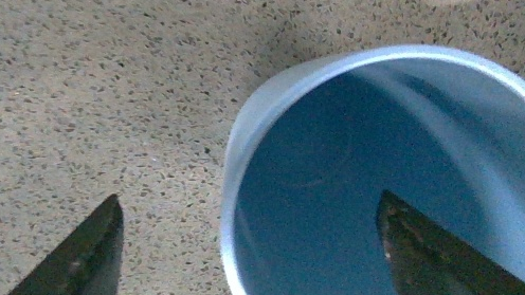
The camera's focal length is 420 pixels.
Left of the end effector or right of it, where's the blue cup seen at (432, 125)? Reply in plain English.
Right.
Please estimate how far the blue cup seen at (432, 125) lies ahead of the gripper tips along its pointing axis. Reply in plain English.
0.036 metres in the pointing direction.
